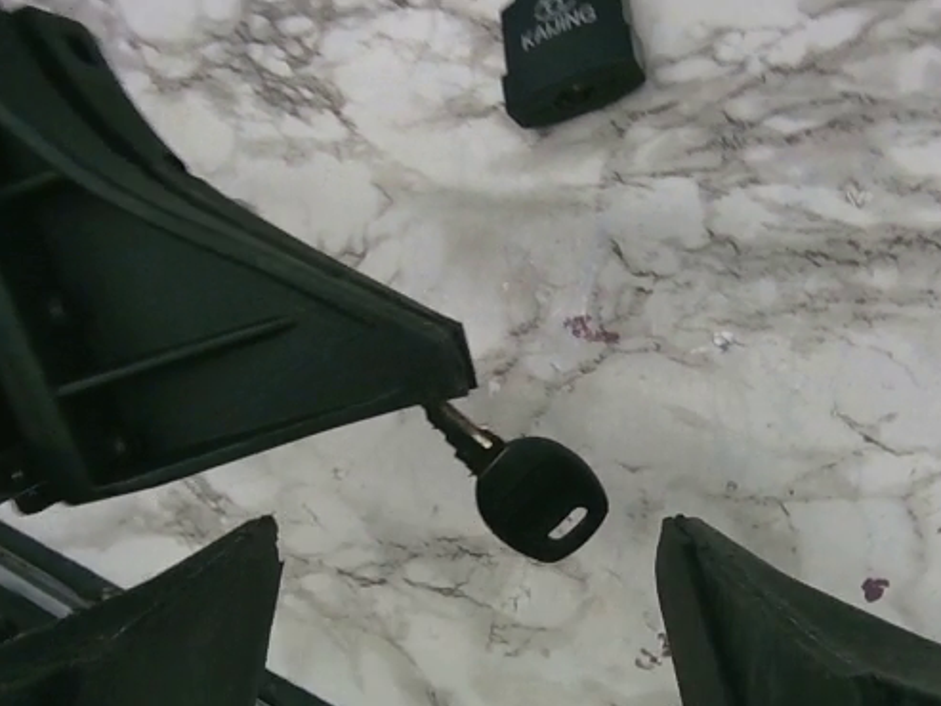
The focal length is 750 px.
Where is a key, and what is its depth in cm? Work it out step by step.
Location: (541, 495)
Opposite edges: (478, 502), (542, 437)
Size in pixels = sqrt((542 - 478)**2 + (502 - 437)**2) = 91 px
Real size ~ 2.0 cm
Distance = focal length * real size / size in pixels = 750 * 2.0 / 91 = 16.5 cm
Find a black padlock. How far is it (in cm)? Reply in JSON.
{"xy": [571, 52], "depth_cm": 29.0}
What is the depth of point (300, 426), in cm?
15.7
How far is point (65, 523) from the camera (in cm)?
48.1
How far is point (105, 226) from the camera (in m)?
0.149
